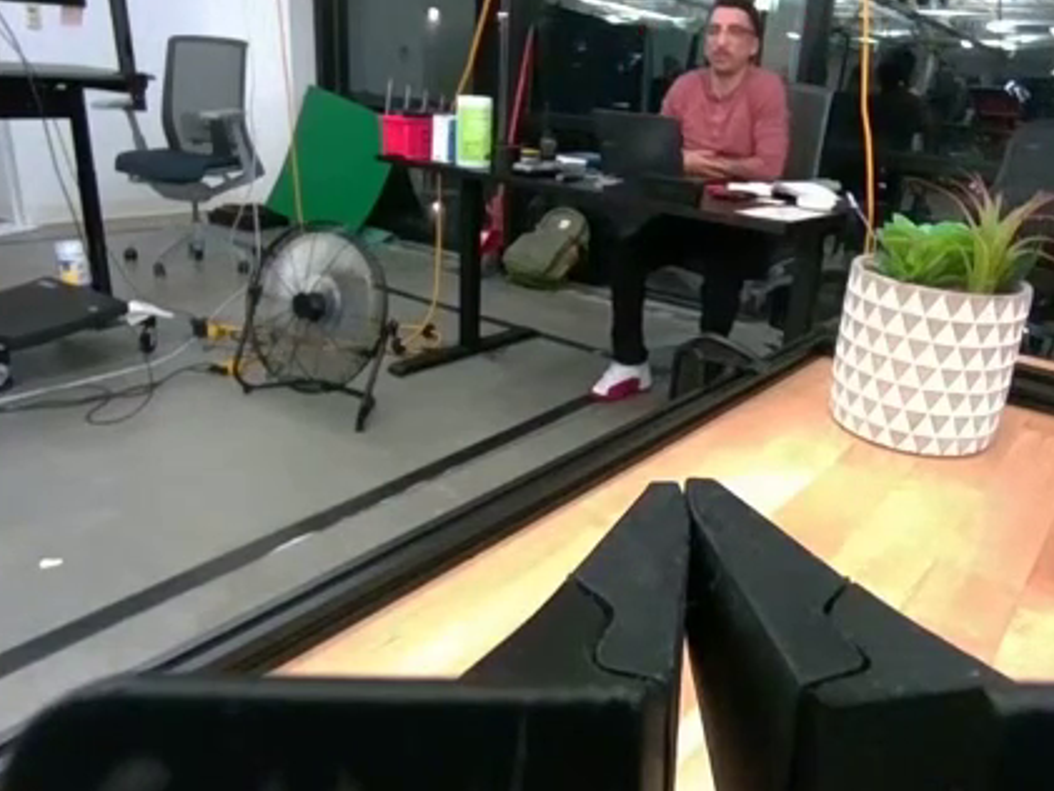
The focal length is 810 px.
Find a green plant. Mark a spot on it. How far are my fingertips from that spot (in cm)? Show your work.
Where the fingertips would meet: at (685, 516), depth ≈ 11.0 cm
Green plant: at (972, 254), depth ≈ 58.3 cm
Forward = object depth - fingertip depth = 58.3 - 11.0 = 47.3 cm
Right of the fingertips ≈ 25.1 cm
Down from the fingertips ≈ -10.6 cm
Distance = √(forward² + right² + down²) = √(47.3² + 25.1² + (-10.6)²) = 54.6 cm
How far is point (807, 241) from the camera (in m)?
2.14
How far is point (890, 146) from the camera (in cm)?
329.3
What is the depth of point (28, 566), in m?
1.69
